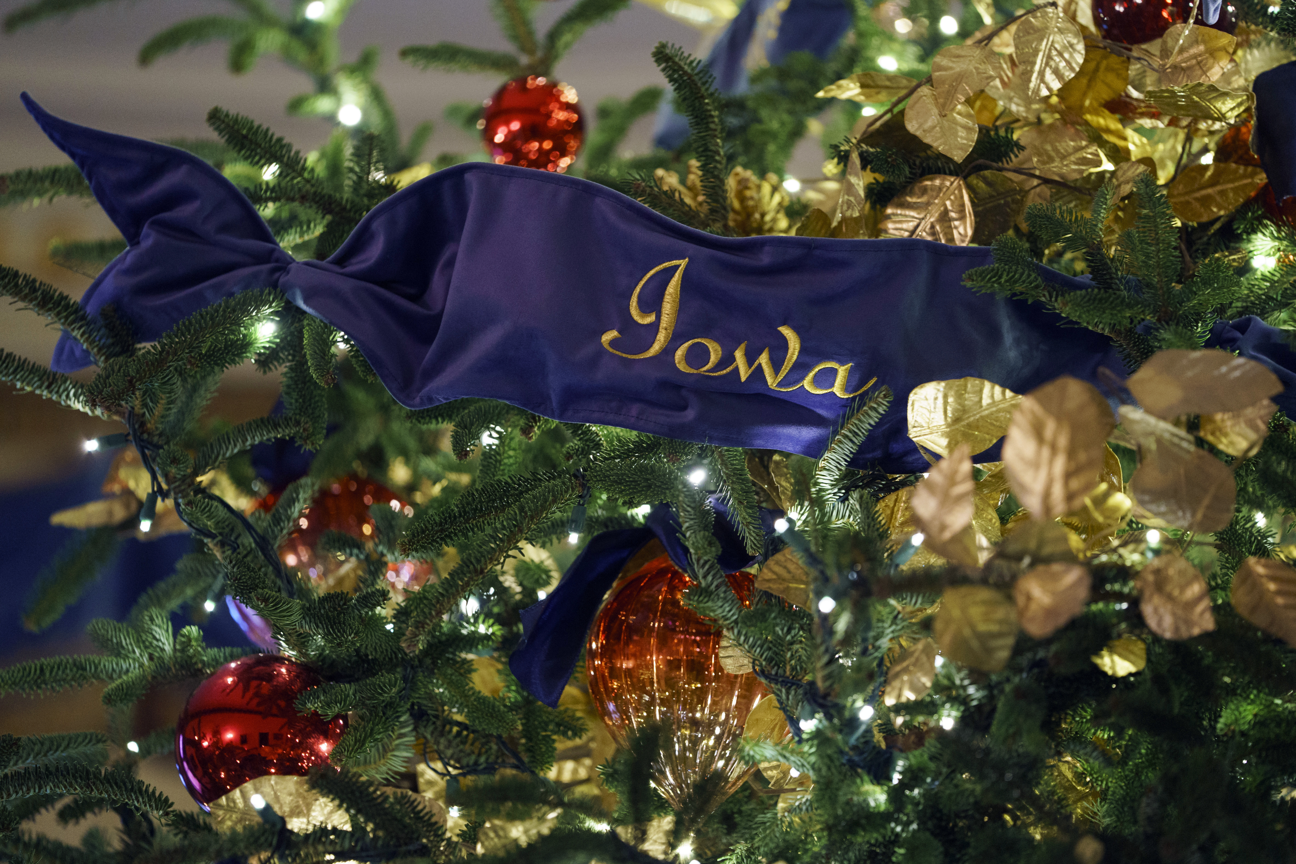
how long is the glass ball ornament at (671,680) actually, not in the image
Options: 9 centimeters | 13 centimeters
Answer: 13 centimeters
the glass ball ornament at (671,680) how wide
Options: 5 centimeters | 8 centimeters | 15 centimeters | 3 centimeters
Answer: 8 centimeters
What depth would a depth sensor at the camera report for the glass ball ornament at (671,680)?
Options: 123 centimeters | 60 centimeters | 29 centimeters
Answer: 60 centimeters
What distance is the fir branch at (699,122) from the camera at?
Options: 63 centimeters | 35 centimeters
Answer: 63 centimeters
